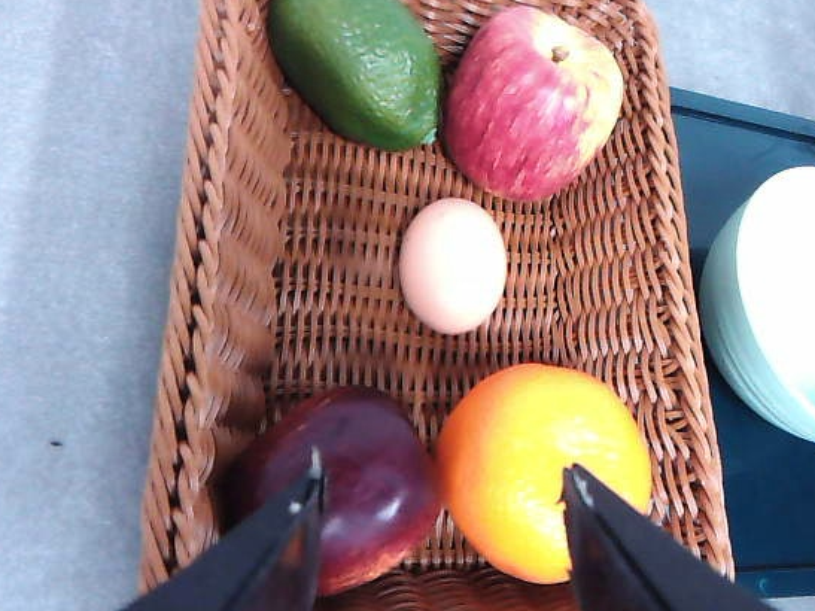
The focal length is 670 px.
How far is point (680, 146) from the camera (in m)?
0.388
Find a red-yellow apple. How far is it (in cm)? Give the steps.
Pixel: (532, 102)
Edge pixels: (484, 190), (574, 25)
Size in the image = sqrt((574 - 484)^2 + (190 - 25)^2) = 188 px
True size: about 7.9 cm
Depth = focal length * true size / size in the image = 670 * 7.9 / 188 = 28.2 cm
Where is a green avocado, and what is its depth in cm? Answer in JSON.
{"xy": [356, 52], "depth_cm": 26.2}
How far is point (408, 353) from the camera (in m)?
0.288
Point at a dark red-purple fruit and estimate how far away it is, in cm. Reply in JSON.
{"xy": [346, 480], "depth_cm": 20.3}
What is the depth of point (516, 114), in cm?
26.6
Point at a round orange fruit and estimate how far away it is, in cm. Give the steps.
Pixel: (544, 467)
Edge pixels: (462, 533), (619, 398)
Size in the image = sqrt((619 - 462)^2 + (533 - 398)^2) = 207 px
True size: about 7.4 cm
Depth = focal length * true size / size in the image = 670 * 7.4 / 207 = 24.0 cm
